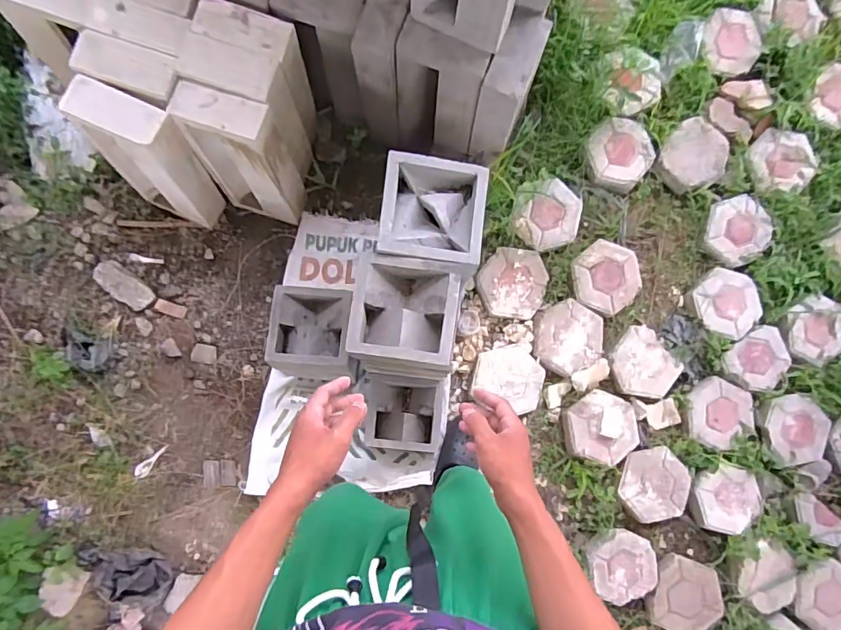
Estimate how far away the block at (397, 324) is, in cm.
97.8
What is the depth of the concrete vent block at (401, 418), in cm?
137.1
